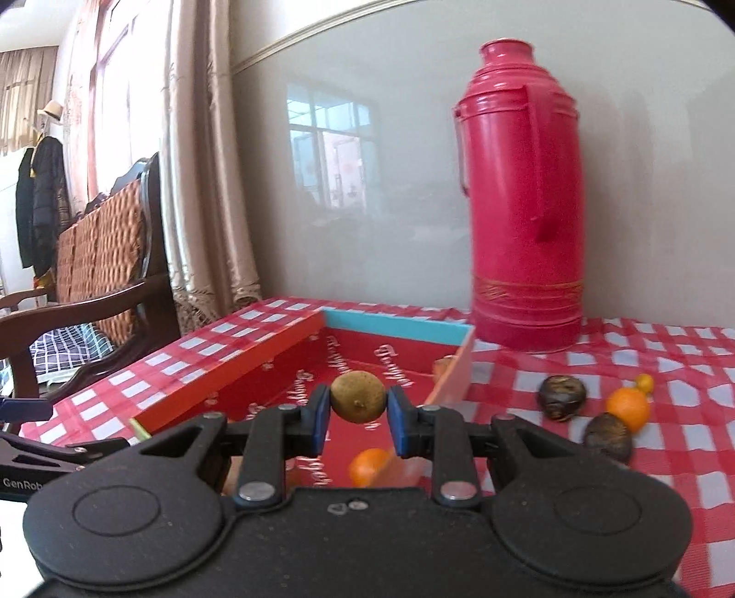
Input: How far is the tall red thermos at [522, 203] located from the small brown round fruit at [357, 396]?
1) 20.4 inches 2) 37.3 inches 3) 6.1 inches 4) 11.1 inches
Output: 4)
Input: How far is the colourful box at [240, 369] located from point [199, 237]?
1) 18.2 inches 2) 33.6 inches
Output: 1)
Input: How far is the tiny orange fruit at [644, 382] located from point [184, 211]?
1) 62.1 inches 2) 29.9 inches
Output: 2)
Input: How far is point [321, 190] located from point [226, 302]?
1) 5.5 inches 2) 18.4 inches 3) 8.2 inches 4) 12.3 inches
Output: 4)
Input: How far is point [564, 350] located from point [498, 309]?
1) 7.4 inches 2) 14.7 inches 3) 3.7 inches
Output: 3)
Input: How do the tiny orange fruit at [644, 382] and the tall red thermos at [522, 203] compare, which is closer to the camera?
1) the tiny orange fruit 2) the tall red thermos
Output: 1)
